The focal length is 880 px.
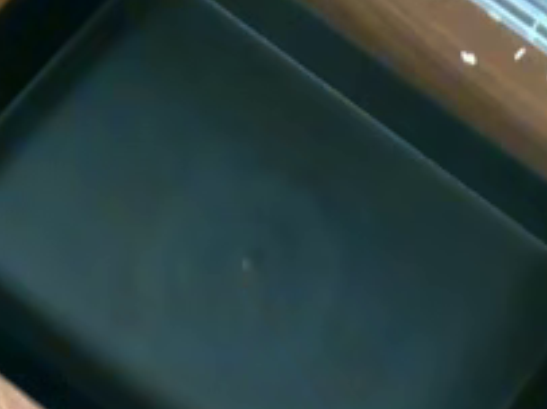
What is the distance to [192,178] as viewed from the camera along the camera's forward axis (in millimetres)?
393

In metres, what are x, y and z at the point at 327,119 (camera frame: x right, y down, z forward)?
(0.025, -0.038, 0.395)

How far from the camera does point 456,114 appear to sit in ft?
1.198

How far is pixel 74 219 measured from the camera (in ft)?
1.287

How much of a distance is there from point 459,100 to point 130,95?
0.481 ft

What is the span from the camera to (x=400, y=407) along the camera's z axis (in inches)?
14.15

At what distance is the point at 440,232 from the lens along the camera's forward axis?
1.240 ft

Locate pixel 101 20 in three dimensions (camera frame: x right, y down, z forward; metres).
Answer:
(-0.075, -0.082, 0.416)

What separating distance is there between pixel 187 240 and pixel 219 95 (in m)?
0.067

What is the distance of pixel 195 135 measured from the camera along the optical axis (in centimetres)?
39.8

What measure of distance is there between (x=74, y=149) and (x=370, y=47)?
139 mm

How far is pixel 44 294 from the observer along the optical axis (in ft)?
1.261

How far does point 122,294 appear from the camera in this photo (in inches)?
15.03

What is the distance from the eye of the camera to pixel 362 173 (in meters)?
0.388

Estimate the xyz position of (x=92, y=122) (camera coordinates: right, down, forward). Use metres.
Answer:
(-0.077, -0.035, 0.404)

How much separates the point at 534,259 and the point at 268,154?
0.413 feet

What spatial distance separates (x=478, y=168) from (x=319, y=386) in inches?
4.53

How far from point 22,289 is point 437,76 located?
20.3 cm
